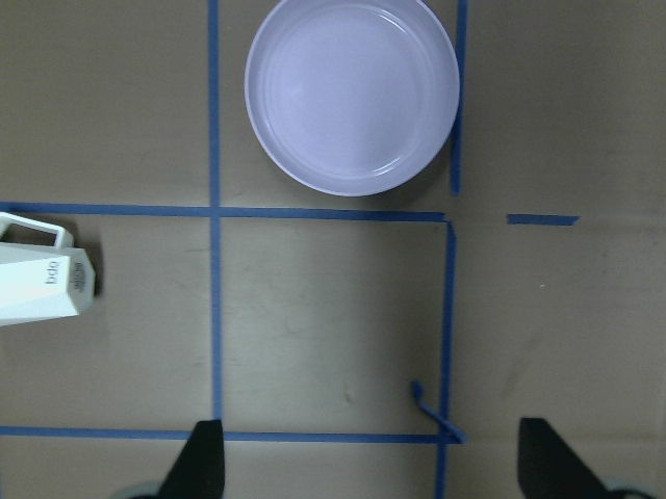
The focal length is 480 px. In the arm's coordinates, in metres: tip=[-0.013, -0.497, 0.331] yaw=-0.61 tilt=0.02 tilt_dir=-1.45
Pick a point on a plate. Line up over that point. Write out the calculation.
Plate: at (352, 82)
Going straight down, the gripper lands at: (343, 267)
Offset right in the image ~ 0.009 m
Offset up in the image ~ 0.182 m
Image right, in the arm's axes = (cos(yaw), sin(yaw)) = (cos(-0.61), sin(-0.61)) = (0.820, -0.573)
Image up, in the arm's axes = (-sin(yaw), cos(yaw)) = (0.573, 0.820)
Move = offset right * image right + offset up * image up = 0.009 * (0.820, -0.573) + 0.182 * (0.573, 0.820) = (0.112, 0.144) m
New position = tip + move = (-0.013, -0.497) + (0.112, 0.144) = (0.099, -0.353) m
Length of the move = sqrt(0.112**2 + 0.144**2) = 0.182 m
Lined up before the move (within 0.02 m)? 0.182 >= 0.02, so no
